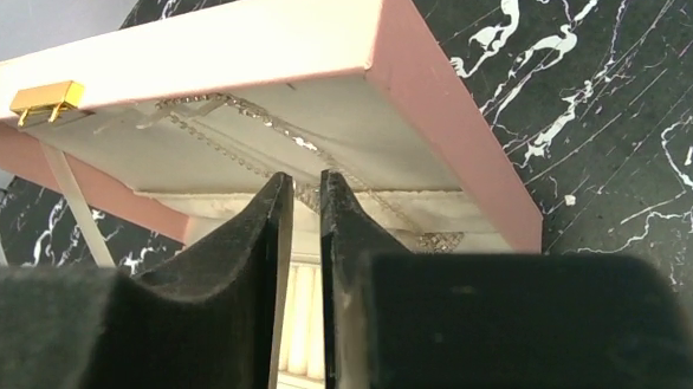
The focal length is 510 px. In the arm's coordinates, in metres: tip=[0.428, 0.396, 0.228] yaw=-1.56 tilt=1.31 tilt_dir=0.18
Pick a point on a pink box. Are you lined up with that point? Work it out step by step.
Pink box: pixel (293, 80)
Going straight down, the gripper lands at: (424, 229)
Offset right in the picture ≈ 0.022 m, after correcting for the viewing angle (in raw pixels, the point is left of the landing spot)
Offset up in the picture ≈ 0.011 m
Picture right, in the arm's axes = (cos(yaw), sin(yaw)) = (cos(-1.56), sin(-1.56)) = (0.011, -1.000)
Picture up, in the arm's axes = (-sin(yaw), cos(yaw)) = (1.000, 0.011)
Move = offset right × picture right + offset up × picture up = 0.022 × (0.011, -1.000) + 0.011 × (1.000, 0.011) = (0.011, -0.022) m
Target = tip + move = (0.428, 0.396) + (0.011, -0.022) = (0.439, 0.374) m
Distance to move = √(0.011² + (-0.022)²) = 0.025 m
Lined up (within 0.02 m)? 0.025 ≥ 0.02, so no
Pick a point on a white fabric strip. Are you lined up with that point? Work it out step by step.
White fabric strip: pixel (59, 167)
Going straight down, the gripper lands at: (424, 229)
Offset right in the picture ≈ -0.164 m
Offset up in the picture ≈ 0.037 m
Picture right, in the arm's axes = (cos(yaw), sin(yaw)) = (cos(-1.56), sin(-1.56)) = (0.011, -1.000)
Picture up, in the arm's axes = (-sin(yaw), cos(yaw)) = (1.000, 0.011)
Move = offset right × picture right + offset up × picture up = -0.164 × (0.011, -1.000) + 0.037 × (1.000, 0.011) = (0.035, 0.164) m
Target = tip + move = (0.428, 0.396) + (0.035, 0.164) = (0.463, 0.560) m
Distance to move = √(0.035² + 0.164²) = 0.168 m
Lined up (within 0.02 m)? 0.168 ≥ 0.02, so no
